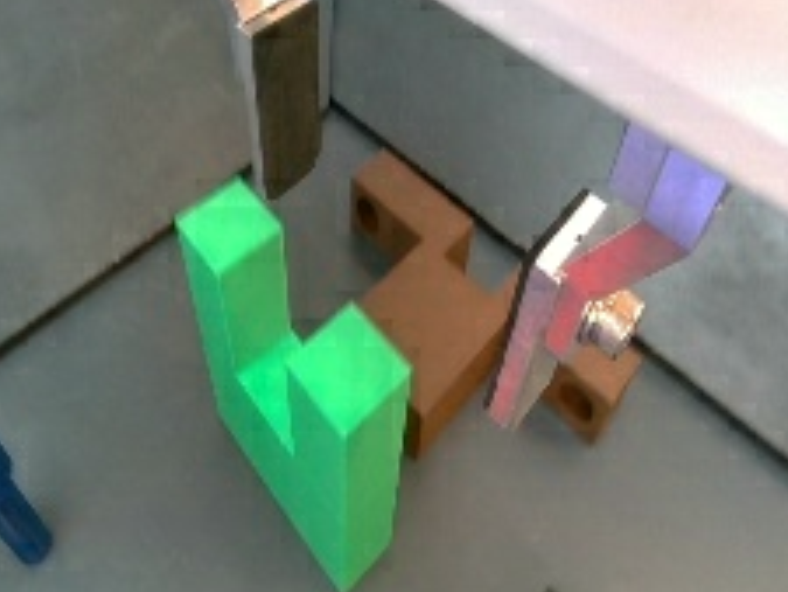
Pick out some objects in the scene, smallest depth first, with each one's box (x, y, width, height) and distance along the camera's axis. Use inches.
green U-shaped block: [179, 179, 231, 413], 7.0 in
brown plastic block: [543, 347, 98, 94], 10.6 in
brown plastic block: [350, 151, 165, 308], 11.2 in

